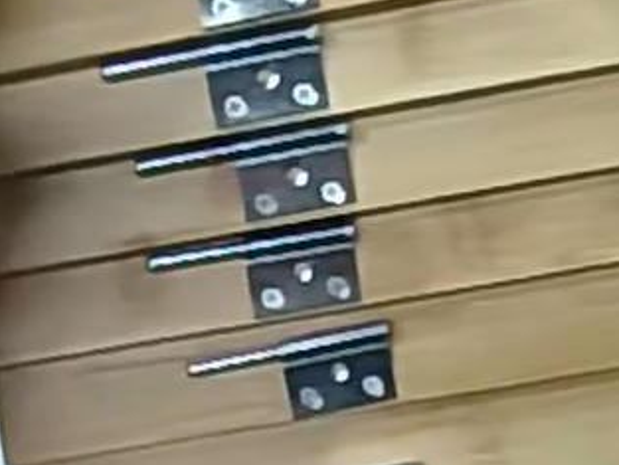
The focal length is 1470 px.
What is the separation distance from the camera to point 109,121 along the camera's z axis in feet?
1.257

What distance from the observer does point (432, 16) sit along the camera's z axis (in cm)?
38.3

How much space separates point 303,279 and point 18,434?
0.094 meters

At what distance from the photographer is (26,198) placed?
1.288 feet

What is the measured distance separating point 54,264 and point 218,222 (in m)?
0.047

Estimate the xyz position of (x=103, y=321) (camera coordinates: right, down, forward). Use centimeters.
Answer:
(-5.7, 2.5, 40.7)

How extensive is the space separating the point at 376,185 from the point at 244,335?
5.6 centimetres

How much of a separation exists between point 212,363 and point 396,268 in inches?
2.31

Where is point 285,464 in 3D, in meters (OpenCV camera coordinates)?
(-0.007, 0.066, 0.422)

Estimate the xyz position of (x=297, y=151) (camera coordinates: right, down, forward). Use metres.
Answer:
(-0.003, -0.022, 0.390)

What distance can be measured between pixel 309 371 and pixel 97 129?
0.092 meters

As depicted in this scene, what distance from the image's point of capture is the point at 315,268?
1.327 ft

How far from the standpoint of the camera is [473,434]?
0.431 meters

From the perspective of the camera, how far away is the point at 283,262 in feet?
1.322

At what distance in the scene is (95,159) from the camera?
0.389 m

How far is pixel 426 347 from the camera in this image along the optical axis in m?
0.416

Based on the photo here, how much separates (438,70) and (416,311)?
0.225 ft

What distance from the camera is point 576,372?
0.425 metres
